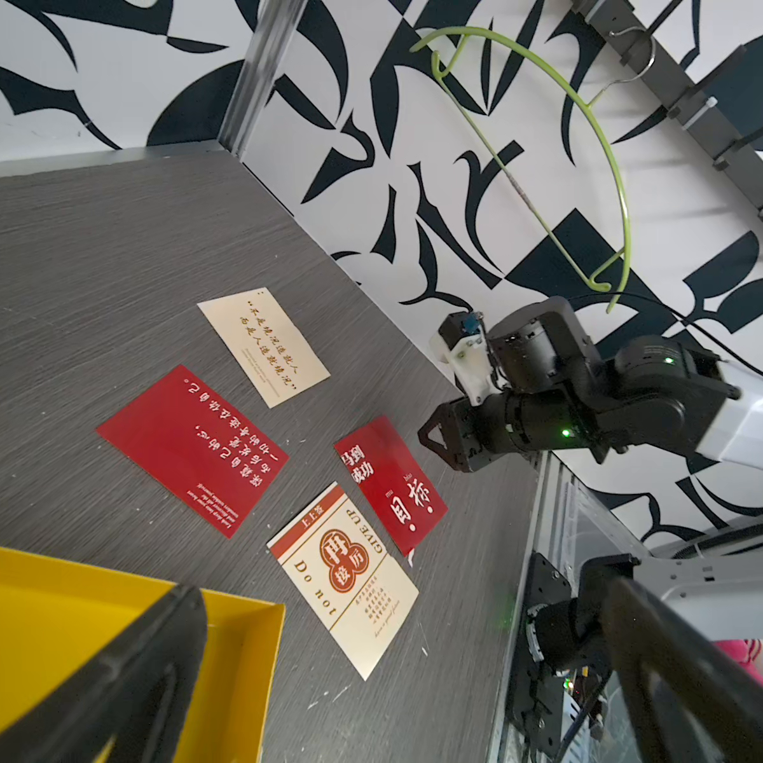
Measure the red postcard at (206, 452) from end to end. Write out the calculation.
Physical size ≈ 14.2 cm
Edges: (138, 397), (261, 496)
Size in pixels = √((261 - 138)² + (496 - 397)²) = 158 px
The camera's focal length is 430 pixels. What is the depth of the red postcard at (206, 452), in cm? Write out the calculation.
Depth = focal length · physical size / size in pixels = 430 · 14.2 / 158 = 38.6 cm
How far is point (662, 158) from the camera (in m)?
0.529
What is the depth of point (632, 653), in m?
0.081
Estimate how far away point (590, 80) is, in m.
0.522
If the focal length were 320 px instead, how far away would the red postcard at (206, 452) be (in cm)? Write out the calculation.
Depth = focal length · physical size / size in pixels = 320 · 14.2 / 158 = 28.8 cm
